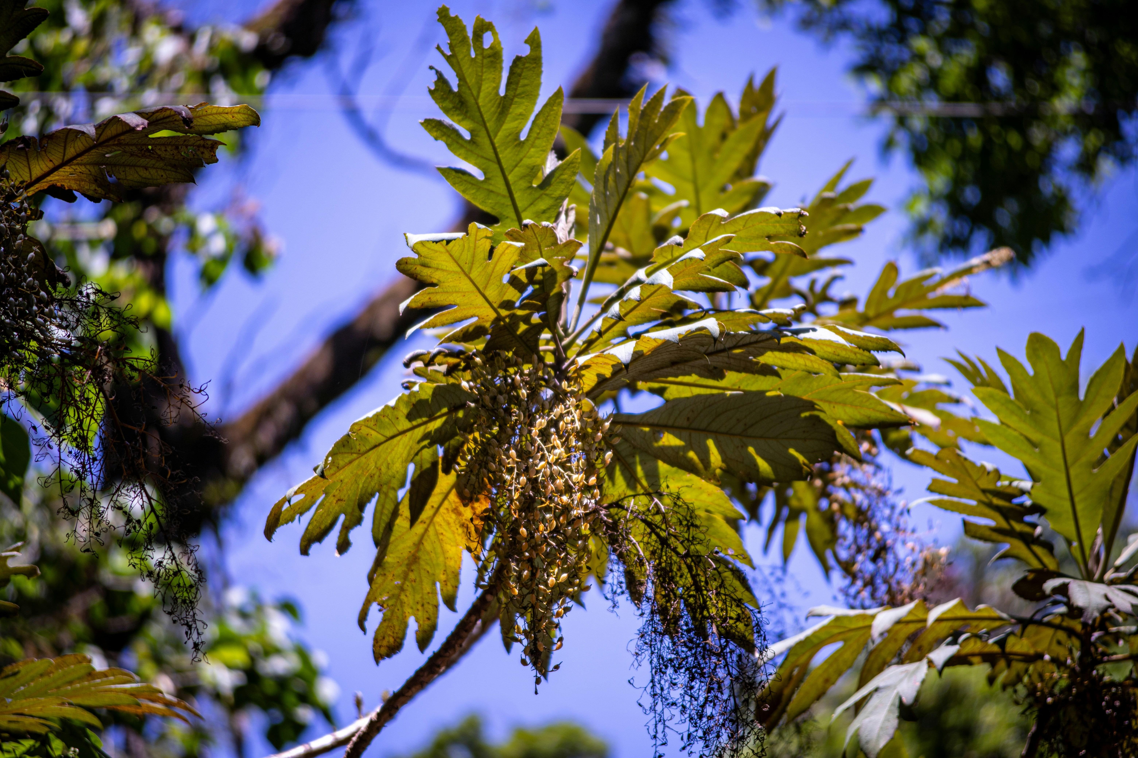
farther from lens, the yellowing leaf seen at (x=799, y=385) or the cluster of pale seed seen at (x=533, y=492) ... The yellowing leaf
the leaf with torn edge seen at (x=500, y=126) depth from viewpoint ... 80 centimetres
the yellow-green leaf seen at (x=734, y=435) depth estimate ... 82 centimetres
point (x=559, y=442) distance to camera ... 70 centimetres
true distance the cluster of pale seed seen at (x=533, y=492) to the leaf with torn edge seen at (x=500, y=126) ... 30 centimetres
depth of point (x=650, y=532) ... 73 centimetres
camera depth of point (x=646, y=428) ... 83 centimetres
